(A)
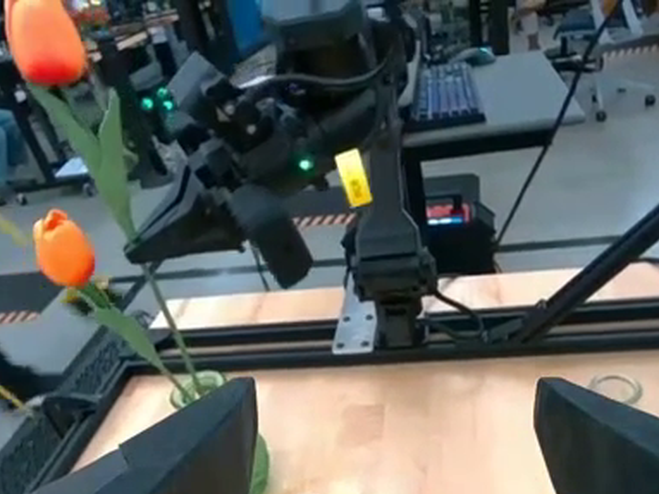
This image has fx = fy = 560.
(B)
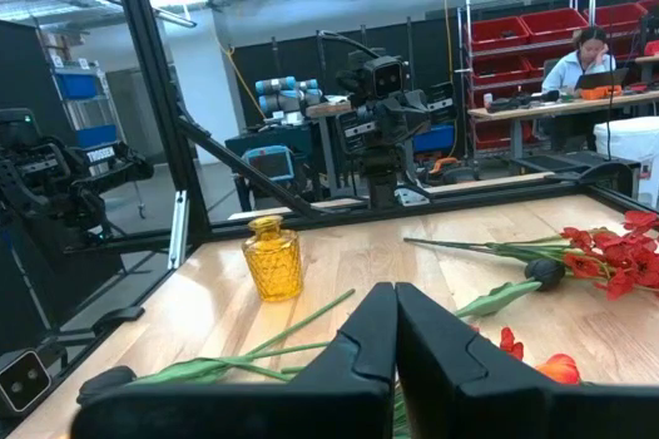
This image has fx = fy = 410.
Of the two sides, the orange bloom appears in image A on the left.
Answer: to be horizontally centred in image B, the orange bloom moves left.
